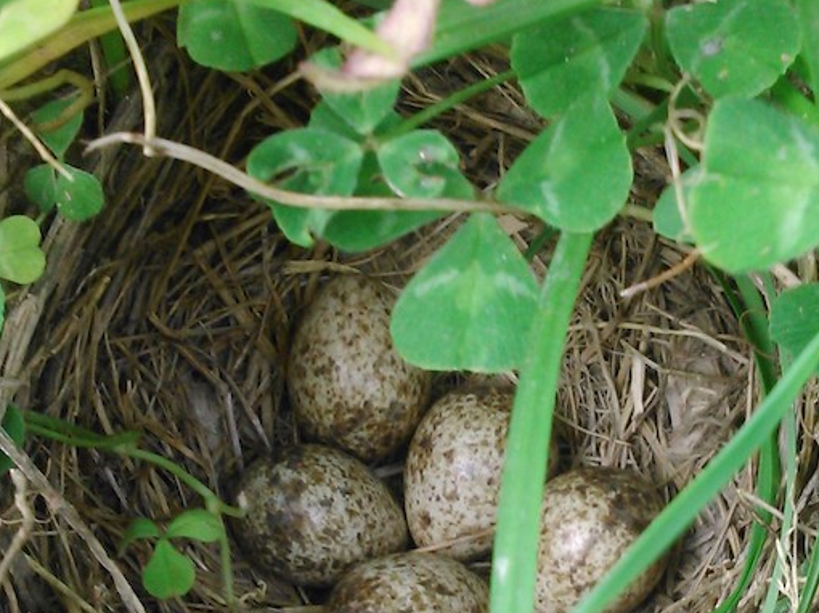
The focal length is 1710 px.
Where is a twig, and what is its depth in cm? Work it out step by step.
Location: (270, 188)
Edge pixels: (85, 146), (503, 212)
Size in pixels = sqrt((503 - 85)^2 + (212 - 146)^2) = 423 px
Physical size: about 4.5 cm
Distance = focal length * physical size / size in pixels = 1710 * 4.5 / 423 = 18.2 cm
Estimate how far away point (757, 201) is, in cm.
17.2
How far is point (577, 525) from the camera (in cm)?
28.3
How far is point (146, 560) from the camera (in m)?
0.275
